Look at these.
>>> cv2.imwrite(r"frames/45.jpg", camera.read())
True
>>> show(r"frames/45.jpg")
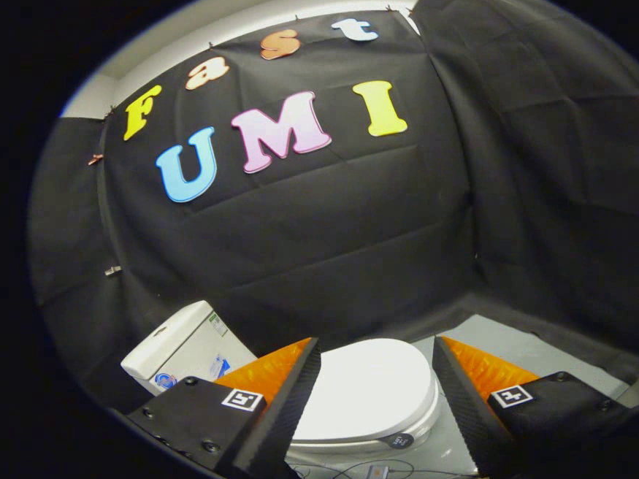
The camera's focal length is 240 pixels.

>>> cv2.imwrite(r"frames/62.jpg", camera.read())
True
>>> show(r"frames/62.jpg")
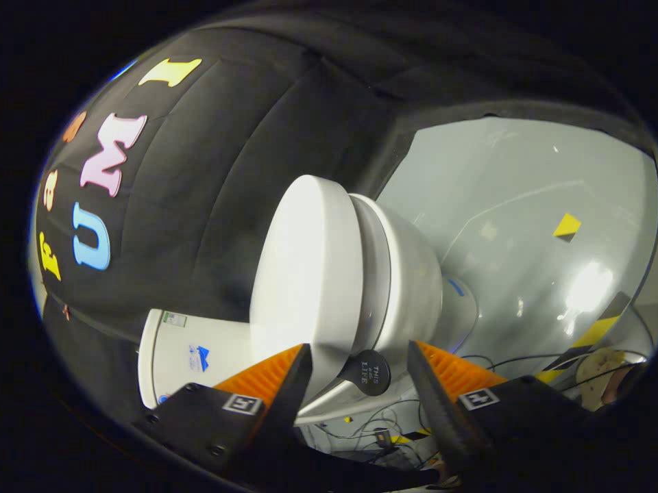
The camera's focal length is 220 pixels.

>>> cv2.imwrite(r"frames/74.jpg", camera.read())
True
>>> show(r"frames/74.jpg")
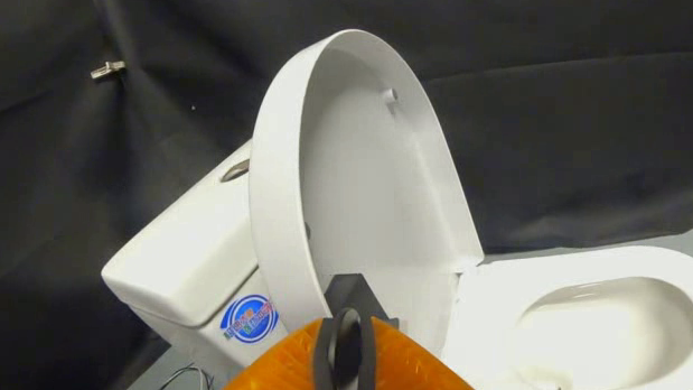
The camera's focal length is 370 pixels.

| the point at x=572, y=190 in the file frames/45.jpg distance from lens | 0.405 metres |
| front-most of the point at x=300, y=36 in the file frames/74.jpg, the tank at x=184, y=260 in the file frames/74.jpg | The tank at x=184, y=260 in the file frames/74.jpg |
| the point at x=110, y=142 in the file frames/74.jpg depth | 1.006 metres |
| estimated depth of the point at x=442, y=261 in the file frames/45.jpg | 0.972 metres |
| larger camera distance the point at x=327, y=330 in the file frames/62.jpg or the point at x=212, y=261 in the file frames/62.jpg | The point at x=212, y=261 in the file frames/62.jpg |
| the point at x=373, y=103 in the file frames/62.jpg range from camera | 0.744 metres |
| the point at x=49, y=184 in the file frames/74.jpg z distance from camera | 0.841 metres |
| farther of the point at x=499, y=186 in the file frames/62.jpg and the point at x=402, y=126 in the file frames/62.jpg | The point at x=402, y=126 in the file frames/62.jpg |
